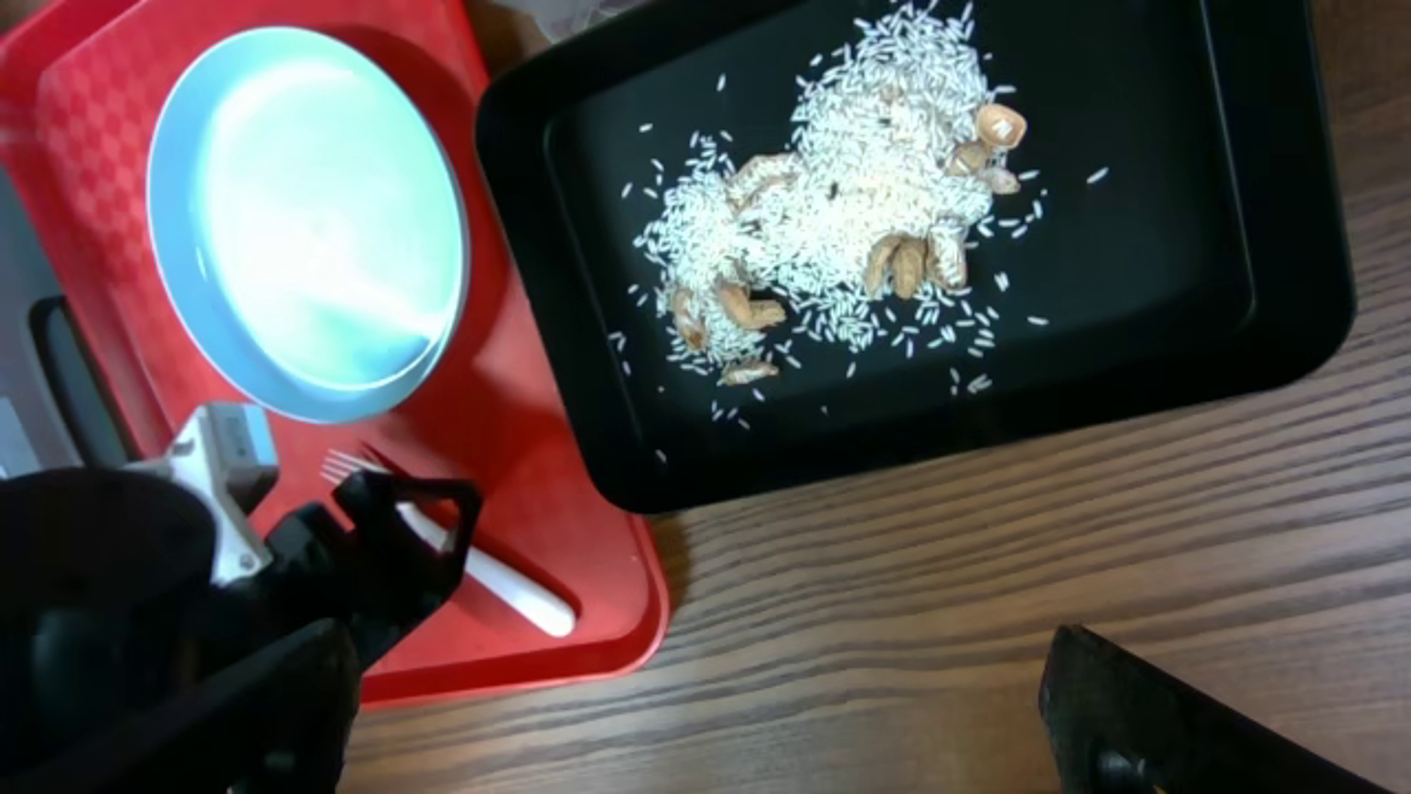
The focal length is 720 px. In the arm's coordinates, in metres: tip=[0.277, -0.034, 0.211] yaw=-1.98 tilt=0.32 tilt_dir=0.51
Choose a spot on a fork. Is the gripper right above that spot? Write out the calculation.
Fork: pixel (508, 583)
Spot straight below the gripper: (835, 361)
Error right in the image ≈ -0.162 m
Error up in the image ≈ -0.126 m
Image right, in the arm's axes = (cos(yaw), sin(yaw)) = (cos(-1.98), sin(-1.98)) = (-0.398, -0.917)
Image up, in the arm's axes = (-sin(yaw), cos(yaw)) = (0.917, -0.398)
Move = error right * image right + error up * image up = -0.162 * (-0.398, -0.917) + (-0.126) * (0.917, -0.398) = (-0.051, 0.199) m
New position = tip + move = (0.277, -0.034) + (-0.051, 0.199) = (0.226, 0.165) m
Length of the move = sqrt((-0.051)^2 + 0.199^2) = 0.205 m
Lined up (within 0.02 m)? 0.205 >= 0.02, so no
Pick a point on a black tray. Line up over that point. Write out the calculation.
Black tray: pixel (1178, 263)
Spot straight below the gripper: (835, 361)
Error right in the image ≈ 0.121 m
Error up in the image ≈ 0.043 m
Image right, in the arm's axes = (cos(yaw), sin(yaw)) = (cos(-1.98), sin(-1.98)) = (-0.398, -0.917)
Image up, in the arm's axes = (-sin(yaw), cos(yaw)) = (0.917, -0.398)
Move = error right * image right + error up * image up = 0.121 * (-0.398, -0.917) + 0.043 * (0.917, -0.398) = (-0.009, -0.128) m
New position = tip + move = (0.277, -0.034) + (-0.009, -0.128) = (0.268, -0.162) m
Length of the move = sqrt((-0.009)^2 + (-0.128)^2) = 0.128 m
Lined up before moving (within 0.02 m)? 0.128 >= 0.02, so no
